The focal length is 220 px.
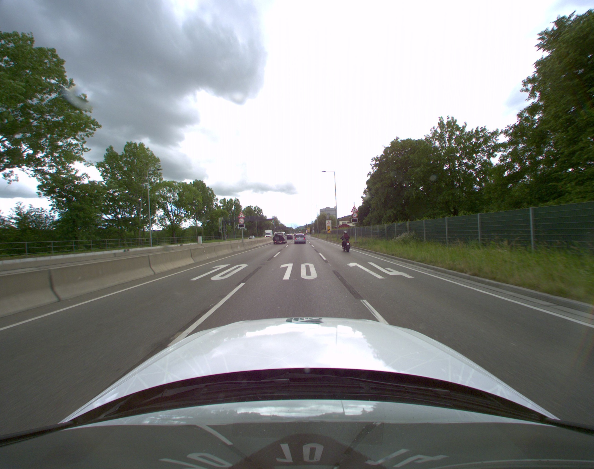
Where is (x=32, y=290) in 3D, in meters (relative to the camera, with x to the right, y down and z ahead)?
(-6.03, 1.27, 4.99)

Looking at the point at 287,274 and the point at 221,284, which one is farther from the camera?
the point at 287,274

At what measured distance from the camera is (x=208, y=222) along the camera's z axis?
70.6 m

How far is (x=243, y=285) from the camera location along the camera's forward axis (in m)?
6.57

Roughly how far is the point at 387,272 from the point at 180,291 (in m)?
6.96

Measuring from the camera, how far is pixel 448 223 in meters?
13.4

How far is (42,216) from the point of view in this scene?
28.3 meters

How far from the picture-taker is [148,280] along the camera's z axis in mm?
7710

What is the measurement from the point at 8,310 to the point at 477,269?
38.9 feet

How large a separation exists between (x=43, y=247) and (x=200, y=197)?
29207 mm

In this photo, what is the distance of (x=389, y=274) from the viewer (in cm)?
786

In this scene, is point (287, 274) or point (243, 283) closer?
point (243, 283)

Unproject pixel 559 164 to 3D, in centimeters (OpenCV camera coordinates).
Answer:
(1321, -347, 1137)

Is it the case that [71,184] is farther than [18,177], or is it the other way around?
[71,184]

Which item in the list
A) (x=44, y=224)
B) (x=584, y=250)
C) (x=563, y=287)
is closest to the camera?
(x=563, y=287)

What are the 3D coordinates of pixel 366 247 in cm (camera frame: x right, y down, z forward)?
(557, 121, 1883)

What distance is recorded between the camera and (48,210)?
24.6 m

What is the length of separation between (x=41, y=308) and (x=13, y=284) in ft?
2.40

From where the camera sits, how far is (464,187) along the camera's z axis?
1066 inches

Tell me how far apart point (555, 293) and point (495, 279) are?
1458mm

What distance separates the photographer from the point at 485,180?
71.5 ft

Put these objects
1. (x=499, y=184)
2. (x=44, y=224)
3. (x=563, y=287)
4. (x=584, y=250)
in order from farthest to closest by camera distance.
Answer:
1. (x=44, y=224)
2. (x=499, y=184)
3. (x=584, y=250)
4. (x=563, y=287)

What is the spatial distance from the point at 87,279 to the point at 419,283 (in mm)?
9476
